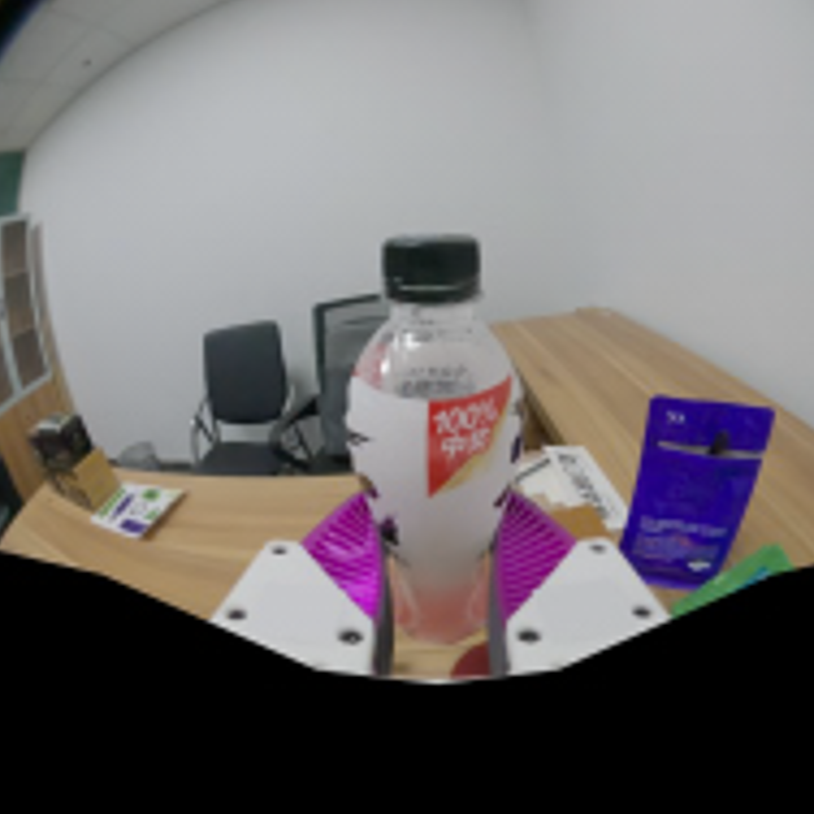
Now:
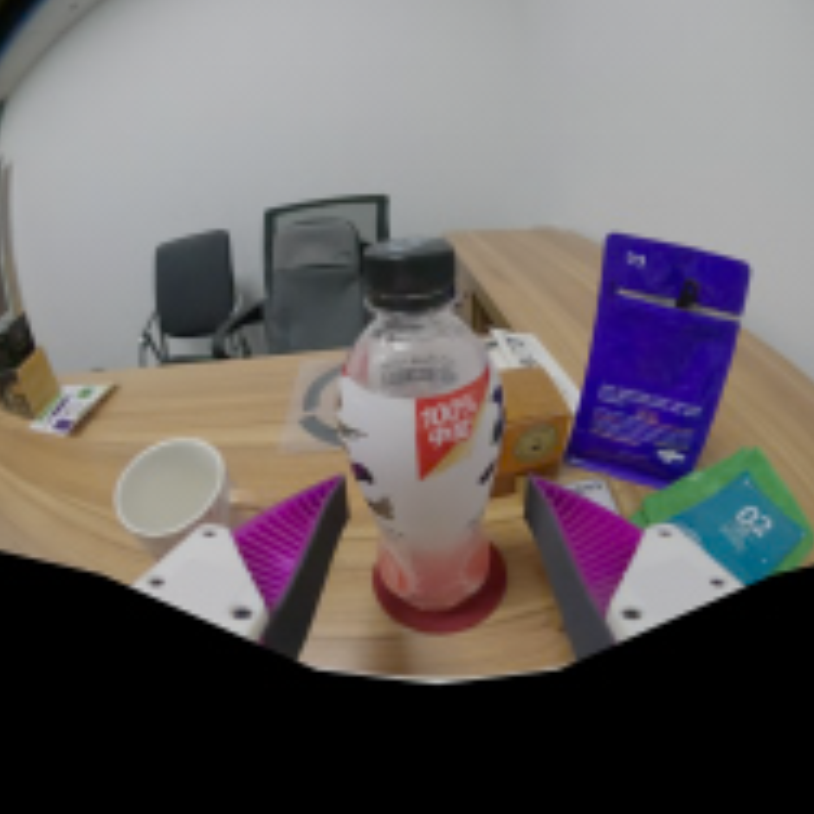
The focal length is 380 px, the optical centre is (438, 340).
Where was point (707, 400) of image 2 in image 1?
[731, 523]
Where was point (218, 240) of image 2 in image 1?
[267, 331]
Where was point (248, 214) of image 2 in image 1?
[292, 302]
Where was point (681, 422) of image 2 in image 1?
[709, 541]
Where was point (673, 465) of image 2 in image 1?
[701, 572]
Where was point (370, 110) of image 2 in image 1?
[408, 199]
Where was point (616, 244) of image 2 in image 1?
[659, 407]
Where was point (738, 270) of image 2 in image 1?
[762, 416]
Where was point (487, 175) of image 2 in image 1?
[527, 258]
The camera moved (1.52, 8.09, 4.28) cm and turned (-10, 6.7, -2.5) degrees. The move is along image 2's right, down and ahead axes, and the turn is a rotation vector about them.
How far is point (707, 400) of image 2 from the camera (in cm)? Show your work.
Same point in image 1: (731, 523)
Lens distortion: too large to triangulate
Depth by eye: about 23.5 cm
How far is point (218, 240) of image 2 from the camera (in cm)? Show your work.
Same point in image 1: (267, 331)
Lens distortion: too large to triangulate
Depth by eye: about 117.4 cm
